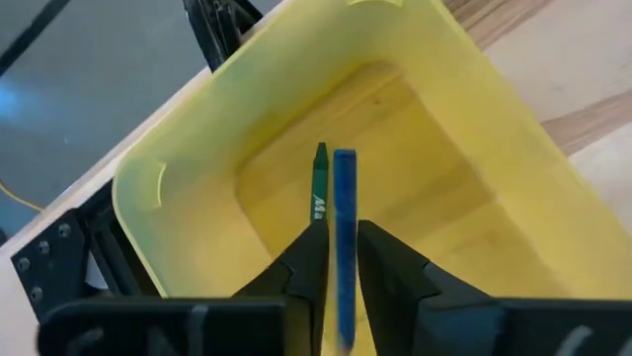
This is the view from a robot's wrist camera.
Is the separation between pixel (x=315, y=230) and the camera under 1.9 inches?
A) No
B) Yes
A) No
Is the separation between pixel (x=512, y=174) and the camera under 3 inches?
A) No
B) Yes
A) No
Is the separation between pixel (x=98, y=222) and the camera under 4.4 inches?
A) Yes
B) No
B) No
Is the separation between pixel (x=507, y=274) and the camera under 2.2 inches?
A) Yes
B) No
B) No
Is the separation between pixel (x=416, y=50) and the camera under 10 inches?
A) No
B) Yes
B) Yes
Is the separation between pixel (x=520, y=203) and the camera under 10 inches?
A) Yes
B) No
A) Yes
